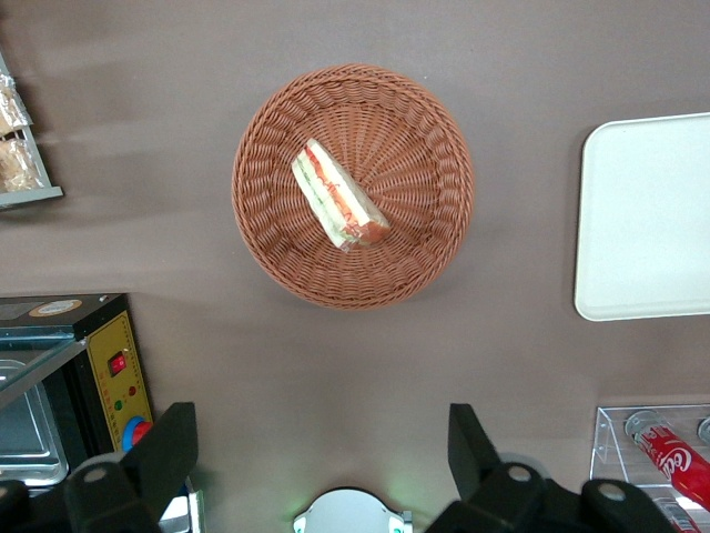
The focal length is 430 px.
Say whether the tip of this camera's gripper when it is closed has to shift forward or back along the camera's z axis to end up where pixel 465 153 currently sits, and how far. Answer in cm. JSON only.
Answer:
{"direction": "forward", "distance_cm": 33.1}

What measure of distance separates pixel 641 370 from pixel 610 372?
4.4 cm

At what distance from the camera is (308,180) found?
508mm

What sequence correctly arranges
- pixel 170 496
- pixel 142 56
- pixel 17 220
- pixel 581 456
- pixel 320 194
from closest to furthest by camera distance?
pixel 170 496 < pixel 320 194 < pixel 142 56 < pixel 17 220 < pixel 581 456

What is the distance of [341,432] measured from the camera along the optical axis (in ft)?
2.25

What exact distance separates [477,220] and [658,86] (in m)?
0.26

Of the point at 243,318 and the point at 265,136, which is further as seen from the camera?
the point at 243,318

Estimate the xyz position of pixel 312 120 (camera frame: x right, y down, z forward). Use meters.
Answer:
(-0.057, -0.190, 0.537)

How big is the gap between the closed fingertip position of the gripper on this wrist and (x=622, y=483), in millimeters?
98

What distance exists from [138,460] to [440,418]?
2.015ft

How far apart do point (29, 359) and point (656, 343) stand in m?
0.83

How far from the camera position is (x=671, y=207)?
1.819 feet

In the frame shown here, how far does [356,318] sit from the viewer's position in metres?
0.63

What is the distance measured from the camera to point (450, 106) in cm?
53.4

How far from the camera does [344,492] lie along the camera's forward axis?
0.70 metres

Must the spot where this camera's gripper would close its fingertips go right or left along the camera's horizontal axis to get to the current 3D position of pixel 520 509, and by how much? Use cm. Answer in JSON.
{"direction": "right", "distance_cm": 4.7}

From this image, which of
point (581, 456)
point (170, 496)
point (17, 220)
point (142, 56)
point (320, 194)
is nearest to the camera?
point (170, 496)

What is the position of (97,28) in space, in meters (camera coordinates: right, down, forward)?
(-0.323, -0.302, 0.530)

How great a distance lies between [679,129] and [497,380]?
1.324ft

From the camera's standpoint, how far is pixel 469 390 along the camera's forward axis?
0.65 m

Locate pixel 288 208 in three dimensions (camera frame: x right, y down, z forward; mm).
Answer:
(-92, -85, 572)

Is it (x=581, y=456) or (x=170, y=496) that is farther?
(x=581, y=456)

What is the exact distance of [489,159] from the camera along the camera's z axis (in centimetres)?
55.0

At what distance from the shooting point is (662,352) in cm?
61.6

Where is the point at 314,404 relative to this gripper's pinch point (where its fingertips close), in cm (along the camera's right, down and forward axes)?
(-5.6, 15.5, 51.1)
